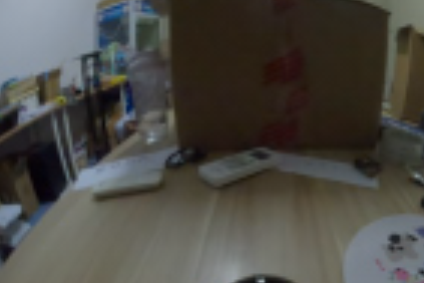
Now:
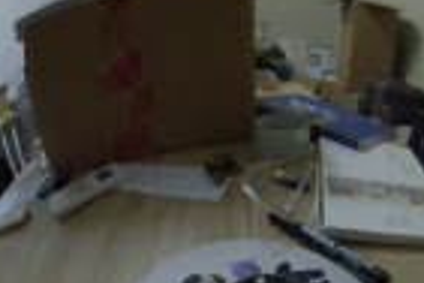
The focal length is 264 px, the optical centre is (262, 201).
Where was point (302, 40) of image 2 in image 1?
hidden
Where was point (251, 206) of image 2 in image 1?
[403, 194]
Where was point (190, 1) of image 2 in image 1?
[347, 22]
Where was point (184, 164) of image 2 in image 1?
[329, 158]
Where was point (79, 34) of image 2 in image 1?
[244, 19]
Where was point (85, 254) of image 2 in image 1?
[277, 218]
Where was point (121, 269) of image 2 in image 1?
[326, 230]
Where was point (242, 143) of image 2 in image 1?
[367, 149]
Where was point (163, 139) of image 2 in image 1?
[307, 135]
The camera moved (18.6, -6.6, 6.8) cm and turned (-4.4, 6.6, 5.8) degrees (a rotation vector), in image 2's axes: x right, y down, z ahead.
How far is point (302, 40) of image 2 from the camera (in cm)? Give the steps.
Match in image 1: hidden, so can't triangulate
Estimated depth ≈ 302.8 cm
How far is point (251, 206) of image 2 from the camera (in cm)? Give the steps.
Match in image 1: (403, 194)
Lens distortion: too large to triangulate
Estimated depth ≈ 32.0 cm
